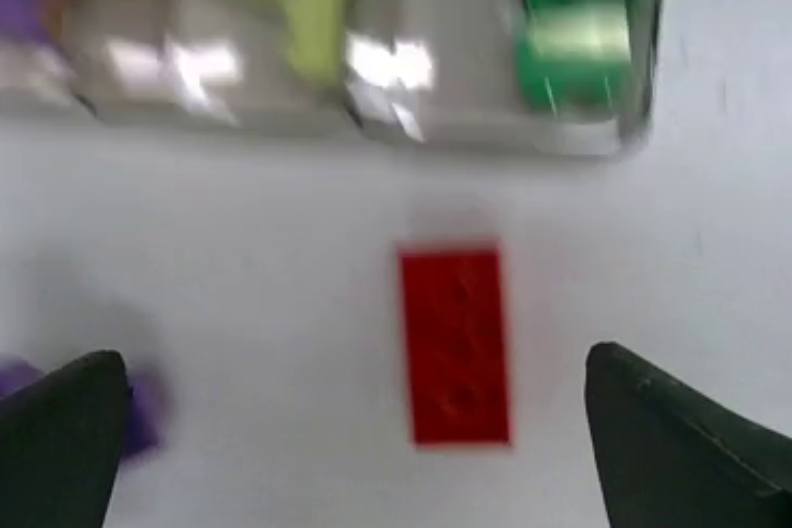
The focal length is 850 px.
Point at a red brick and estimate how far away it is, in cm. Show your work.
Location: (456, 344)
Edges: (448, 247), (462, 444)
Apparent size = √((462 − 448)² + (444 − 247)²) = 197 px
Actual size ≈ 6.2 cm
Distance = focal length × actual size / apparent size = 850 × 6.2 / 197 = 26.8 cm
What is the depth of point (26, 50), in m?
0.302
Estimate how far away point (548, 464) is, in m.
0.279
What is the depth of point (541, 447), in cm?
27.9
